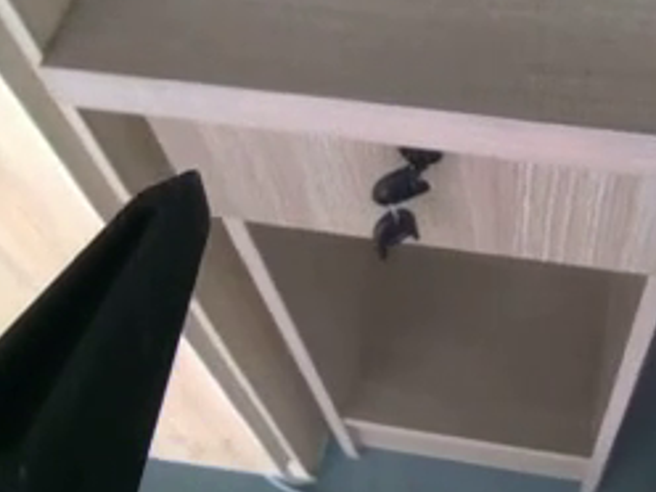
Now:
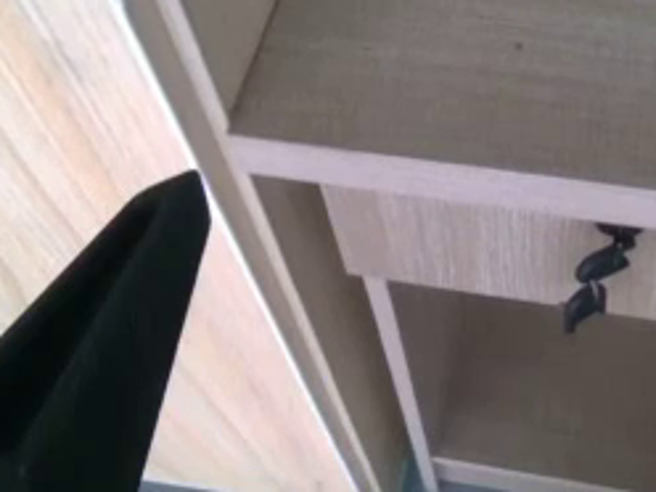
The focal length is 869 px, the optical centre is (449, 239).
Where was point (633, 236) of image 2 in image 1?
[433, 160]
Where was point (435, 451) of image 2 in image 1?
[344, 412]
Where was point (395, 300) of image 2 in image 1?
[258, 244]
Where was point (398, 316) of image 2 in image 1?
[265, 260]
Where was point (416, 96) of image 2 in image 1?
[219, 29]
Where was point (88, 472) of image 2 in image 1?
on the gripper
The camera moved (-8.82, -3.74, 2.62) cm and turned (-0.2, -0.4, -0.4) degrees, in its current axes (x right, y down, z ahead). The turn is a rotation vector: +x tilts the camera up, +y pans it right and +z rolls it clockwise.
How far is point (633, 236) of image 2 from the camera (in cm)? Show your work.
Match in image 1: (433, 160)
Lens distortion: small
With the camera's turn undone = (433, 160) rotated by (0.2, 0.4, 0.4) degrees = (440, 157)
Disparity in x = 440 - 633 = -193 px
Pixels from centre = 440 - 449 = -9 px
Depth = (focal length × move right - pixels from centre × move ahead) / disparity = (869 × (-8.82) - (-9) × 2.62) / (-193) = (-7664.58 - (-23.58)) / (-193) = -7641 / (-193) = 39.6 cm
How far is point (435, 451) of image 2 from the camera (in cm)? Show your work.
Match in image 1: (344, 412)
Lens distortion: small
With the camera's turn undone = (344, 412) rotated by (0.2, 0.4, 0.4) degrees = (349, 408)
Disparity in x = 349 - 435 = -86 px
Pixels from centre = 349 - 449 = -100 px
Depth = (focal length × move right - pixels from centre × move ahead) / disparity = (869 × (-8.82) - (-100) × 2.62) / (-86) = (-7664.58 - (-262)) / (-86) = -7402.58 / (-86) = 86.1 cm
